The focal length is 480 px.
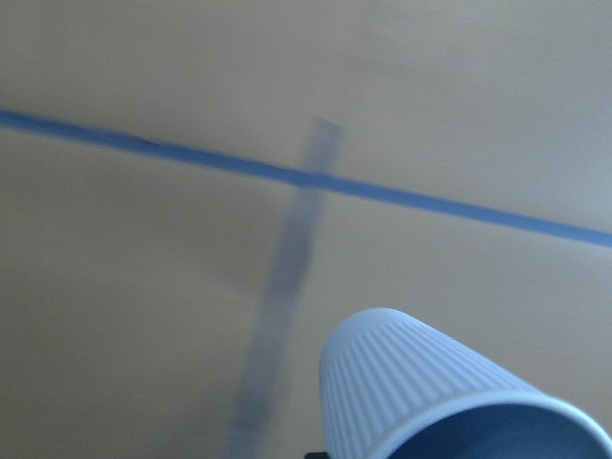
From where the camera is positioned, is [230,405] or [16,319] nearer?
[16,319]

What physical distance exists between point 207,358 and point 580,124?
0.288 meters

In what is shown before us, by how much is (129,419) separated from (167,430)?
0.074 ft

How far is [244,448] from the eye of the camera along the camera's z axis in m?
0.287

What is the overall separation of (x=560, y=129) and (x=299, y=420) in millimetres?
255

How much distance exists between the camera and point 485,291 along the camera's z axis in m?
0.316

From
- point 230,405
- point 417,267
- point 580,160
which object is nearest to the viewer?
point 230,405

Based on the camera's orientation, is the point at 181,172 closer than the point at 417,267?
Yes

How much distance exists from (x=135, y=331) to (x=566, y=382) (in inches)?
11.41

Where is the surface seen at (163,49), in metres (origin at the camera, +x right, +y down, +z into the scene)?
(-0.080, -0.101, 0.265)

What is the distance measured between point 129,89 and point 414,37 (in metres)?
0.173

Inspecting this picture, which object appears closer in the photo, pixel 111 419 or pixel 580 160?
pixel 111 419

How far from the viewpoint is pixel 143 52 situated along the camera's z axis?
26.3cm

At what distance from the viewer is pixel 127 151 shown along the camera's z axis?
264 millimetres

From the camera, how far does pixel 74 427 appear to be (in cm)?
26.6

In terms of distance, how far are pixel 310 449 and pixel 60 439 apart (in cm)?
14.4

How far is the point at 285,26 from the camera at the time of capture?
27.8cm

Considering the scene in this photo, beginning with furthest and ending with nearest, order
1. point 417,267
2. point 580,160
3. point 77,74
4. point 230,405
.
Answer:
1. point 580,160
2. point 417,267
3. point 230,405
4. point 77,74

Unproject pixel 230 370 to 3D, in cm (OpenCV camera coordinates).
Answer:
(-4.5, 8.4, 28.3)

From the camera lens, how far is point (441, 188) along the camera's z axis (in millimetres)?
305

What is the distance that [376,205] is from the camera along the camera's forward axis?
0.973 feet

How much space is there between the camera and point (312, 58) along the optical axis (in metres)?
0.283

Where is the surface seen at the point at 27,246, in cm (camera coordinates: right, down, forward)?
(-15.1, 0.9, 25.6)
